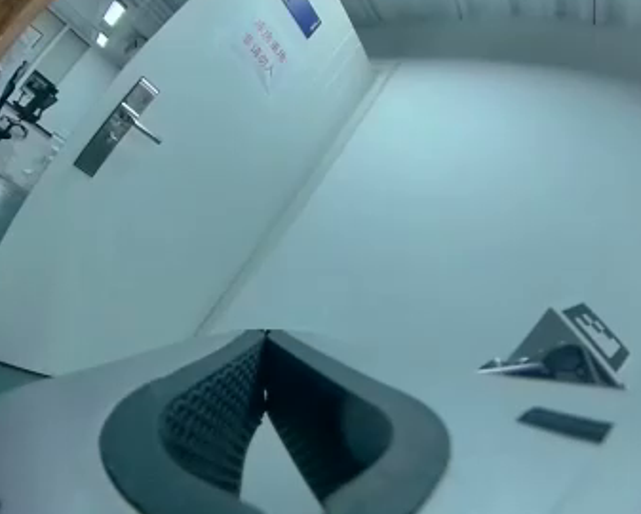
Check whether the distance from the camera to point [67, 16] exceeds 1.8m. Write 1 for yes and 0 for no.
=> 1
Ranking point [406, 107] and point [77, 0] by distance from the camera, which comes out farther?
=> point [77, 0]
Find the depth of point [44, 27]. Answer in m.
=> around 2.42m
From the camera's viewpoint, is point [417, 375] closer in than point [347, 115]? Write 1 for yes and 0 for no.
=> 1
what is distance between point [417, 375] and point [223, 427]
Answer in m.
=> around 0.06m
